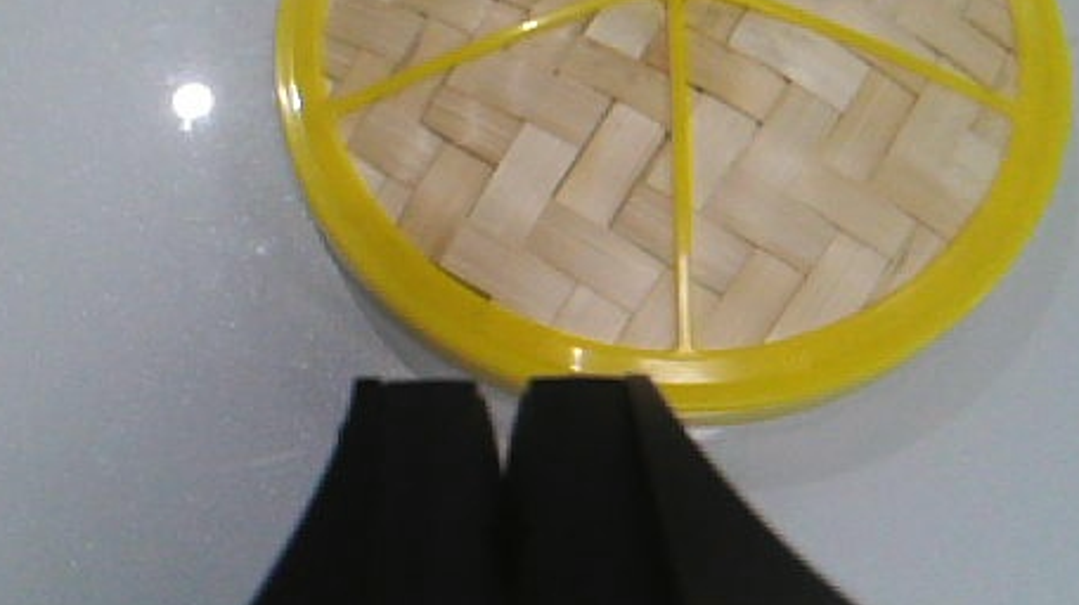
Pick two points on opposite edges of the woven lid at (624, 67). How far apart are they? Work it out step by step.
Actual span ≈ 21.1 cm
Edge pixels: (285, 4), (1060, 148)
Apparent span = √((1060 − 285)² + (148 − 4)²) = 788 px
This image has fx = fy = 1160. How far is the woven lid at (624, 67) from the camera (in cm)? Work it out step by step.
Depth = focal length × actual span / apparent span = 1160 × 21.1 / 788 = 31.1 cm
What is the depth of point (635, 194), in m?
0.284
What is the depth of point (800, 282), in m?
0.282
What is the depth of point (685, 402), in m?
0.273
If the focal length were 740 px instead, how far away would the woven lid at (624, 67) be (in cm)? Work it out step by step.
Depth = focal length × actual span / apparent span = 740 × 21.1 / 788 = 19.8 cm
